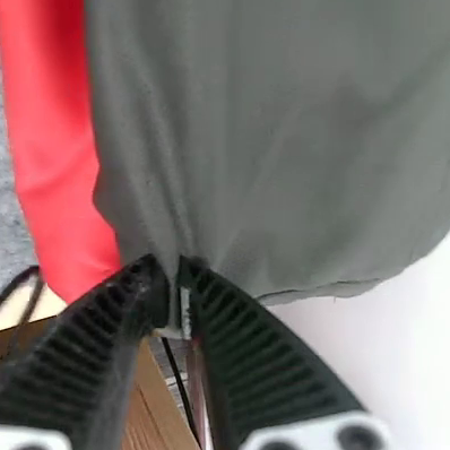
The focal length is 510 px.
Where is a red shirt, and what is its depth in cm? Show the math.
Position in the image: (45, 110)
Edges: (6, 123), (90, 114)
Size in the image = √((90 − 6)² + (123 − 114)²) = 84 px
Physical size ≈ 2.6 cm
Depth = focal length × physical size ÷ size in the image = 510 × 2.6 ÷ 84 = 15.8 cm
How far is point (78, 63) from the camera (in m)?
0.15
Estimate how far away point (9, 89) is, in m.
0.15
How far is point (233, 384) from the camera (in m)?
0.09
